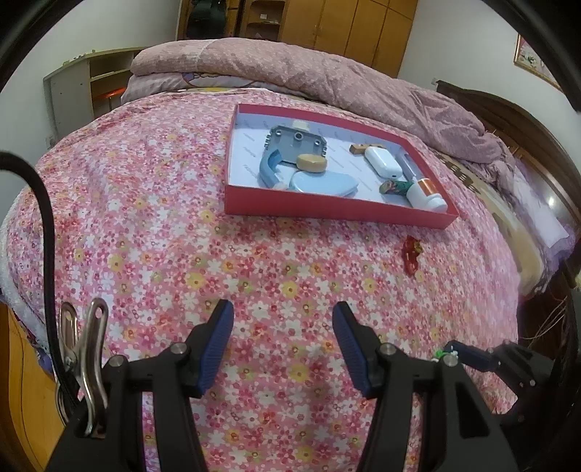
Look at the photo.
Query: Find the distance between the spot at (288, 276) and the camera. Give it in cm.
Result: 16.4 cm.
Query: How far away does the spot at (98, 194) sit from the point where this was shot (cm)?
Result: 15.3 cm.
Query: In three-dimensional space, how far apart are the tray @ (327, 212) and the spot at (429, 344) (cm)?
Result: 15.4 cm.
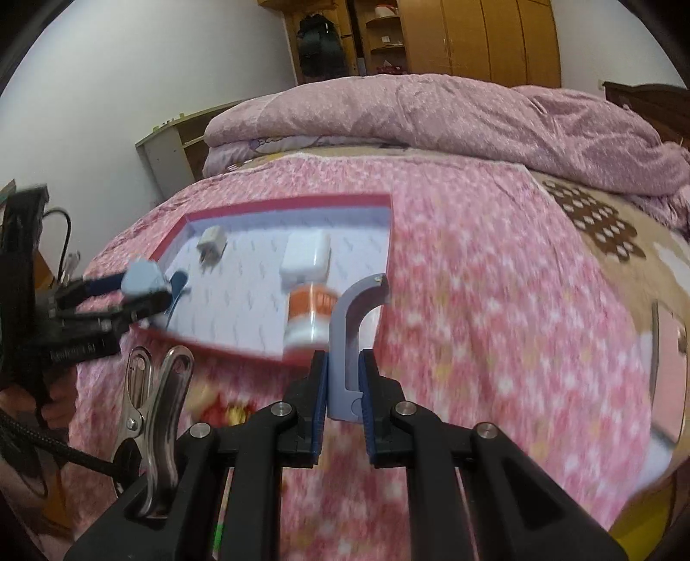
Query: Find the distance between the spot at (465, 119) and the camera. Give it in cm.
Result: 48.4 cm.
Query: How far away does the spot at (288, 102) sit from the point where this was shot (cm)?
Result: 64.5 cm.
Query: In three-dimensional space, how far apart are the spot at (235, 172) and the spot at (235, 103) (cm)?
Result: 131.6 cm.
